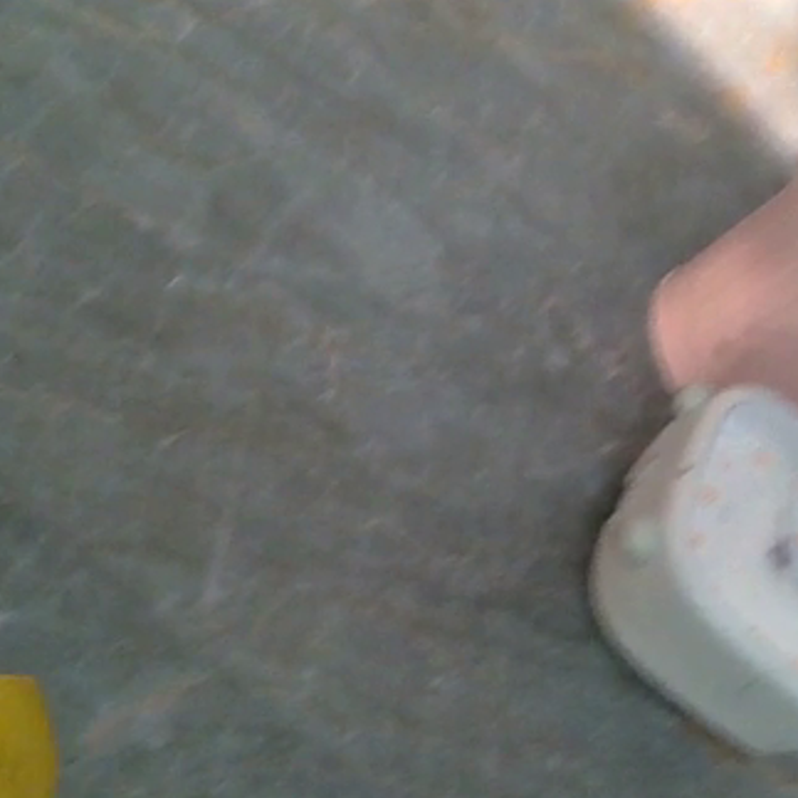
Determine whether the white alarm clock is positioned to the right of the gripper in the frame.
Yes
Along the approach axis, how far is the white alarm clock ahead of the jaws?
Around 15.2 centimeters
